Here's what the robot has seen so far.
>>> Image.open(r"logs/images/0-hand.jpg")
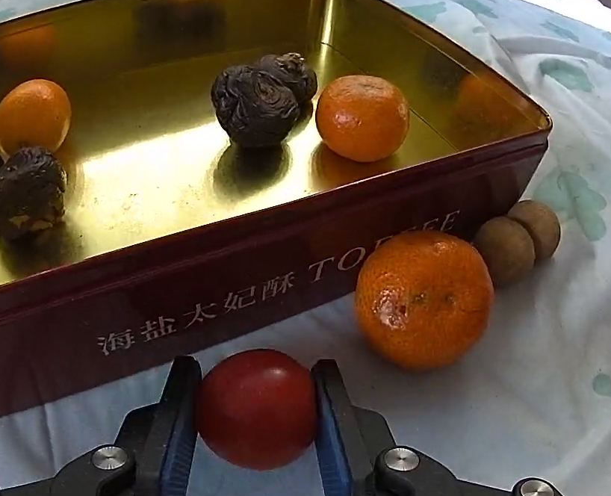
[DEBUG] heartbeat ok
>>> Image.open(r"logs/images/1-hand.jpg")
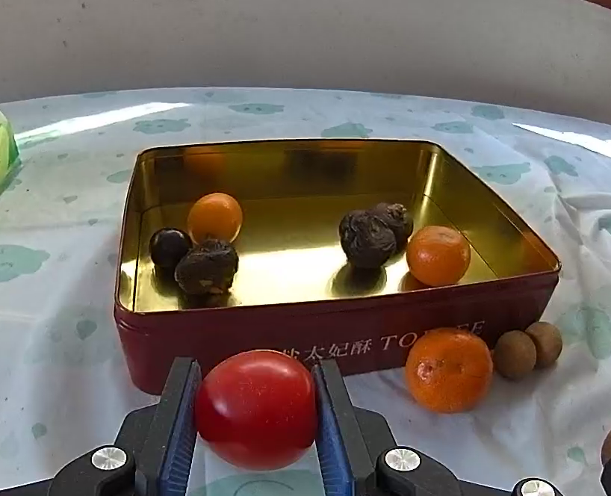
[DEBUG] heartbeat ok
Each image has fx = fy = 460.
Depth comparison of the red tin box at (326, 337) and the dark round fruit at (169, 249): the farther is the dark round fruit.
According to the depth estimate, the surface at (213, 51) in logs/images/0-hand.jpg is 25.0 cm from the camera.
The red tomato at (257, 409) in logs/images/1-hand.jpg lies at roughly 9.9 cm from the camera.
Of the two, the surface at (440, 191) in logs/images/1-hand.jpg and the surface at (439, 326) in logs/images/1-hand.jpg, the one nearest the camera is the surface at (439, 326) in logs/images/1-hand.jpg.
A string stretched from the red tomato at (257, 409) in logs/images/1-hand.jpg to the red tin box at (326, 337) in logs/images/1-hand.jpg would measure 10.5 cm.
